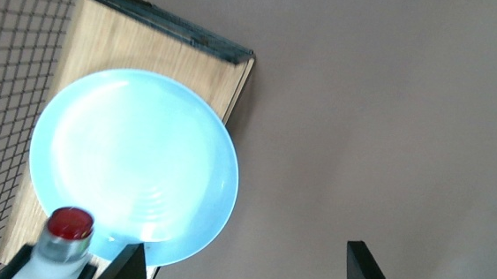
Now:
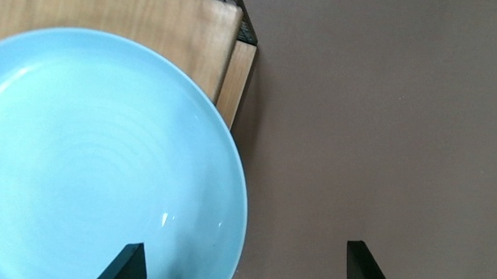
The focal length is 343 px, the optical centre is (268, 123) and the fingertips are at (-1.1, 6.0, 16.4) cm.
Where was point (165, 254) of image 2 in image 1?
[183, 204]
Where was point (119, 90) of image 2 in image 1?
[164, 107]
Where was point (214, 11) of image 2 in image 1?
[229, 67]
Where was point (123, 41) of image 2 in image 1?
[170, 82]
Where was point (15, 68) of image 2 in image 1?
[100, 86]
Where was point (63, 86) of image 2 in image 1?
[128, 100]
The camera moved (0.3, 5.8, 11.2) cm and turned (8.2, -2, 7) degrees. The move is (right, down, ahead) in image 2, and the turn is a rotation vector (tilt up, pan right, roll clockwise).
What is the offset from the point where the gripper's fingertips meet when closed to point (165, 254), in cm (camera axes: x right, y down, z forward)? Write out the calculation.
Match in image 1: (183, 204)
Lens distortion: small
With the camera's turn undone = (183, 204) rotated by (-8.2, 2, -7) degrees = (206, 267)
Shift in x = 206 - 165 = 41 px
Pixels from centre = 206 - 268 = -62 px
Depth = (focal length * move right - pixels from centre * move ahead) / shift = (343 * 0.3 - (-62) * 11.2) / 41 = (102.9 - (-694.4)) / 41 = 797.3 / 41 = 19.4 cm
Right of the camera = (x - centre x) * depth / focal length = (165 - 268) * 19.4 / 343 = -5.8 cm
Down from the camera = (y - centre y) * depth / focal length = (254 - 123) * 19.4 / 343 = 7.4 cm
Offset = (right, down, depth) - fingertips = (-5.8, 7.4, 19.4) - (-1.1, 6.0, 16.4) = (-4.7, 1.4, 3.0) cm
Between the fingers? no
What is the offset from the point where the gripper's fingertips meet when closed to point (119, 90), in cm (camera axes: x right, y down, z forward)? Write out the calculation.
Match in image 1: (164, 107)
Lens distortion: small
With the camera's turn undone = (164, 107) rotated by (-8.2, 2, -7) degrees = (178, 168)
Shift in y = 168 - 90 = 78 px
Pixels from centre = 168 - 123 = 45 px
Depth = (focal length * move down - pixels from centre * move ahead) / shift = (343 * 5.8 - 45 * 11.2) / 78 = (1989.4 - 504) / 78 = 1485.4 / 78 = 19.0 cm
Right of the camera = (x - centre x) * depth / focal length = (119 - 268) * 19.0 / 343 = -8.3 cm
Down from the camera = (y - centre y) * depth / focal length = (90 - 123) * 19.0 / 343 = -1.8 cm
Offset = (right, down, depth) - fingertips = (-8.3, -1.8, 19.0) - (-1.1, 6.0, 16.4) = (-7.2, -7.8, 2.6) cm
Between the fingers? no
